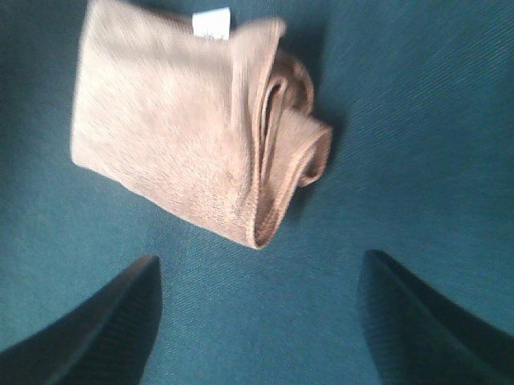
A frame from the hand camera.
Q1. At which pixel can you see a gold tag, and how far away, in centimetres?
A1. Not visible

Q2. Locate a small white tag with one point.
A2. (213,21)

